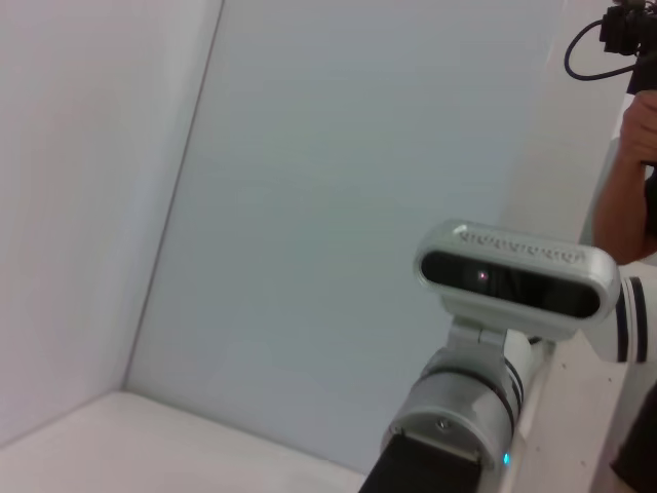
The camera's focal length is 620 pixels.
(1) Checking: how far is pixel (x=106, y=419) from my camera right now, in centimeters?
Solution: Close to 69.6 cm.
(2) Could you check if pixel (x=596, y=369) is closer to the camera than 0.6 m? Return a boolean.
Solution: false
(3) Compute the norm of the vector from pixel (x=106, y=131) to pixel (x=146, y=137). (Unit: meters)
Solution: Roughly 0.077 m.
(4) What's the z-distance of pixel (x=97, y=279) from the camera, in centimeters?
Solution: Its depth is about 66.7 cm.
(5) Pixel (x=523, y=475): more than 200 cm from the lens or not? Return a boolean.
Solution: false
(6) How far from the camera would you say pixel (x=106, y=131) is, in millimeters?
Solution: I'd estimate 598 mm.
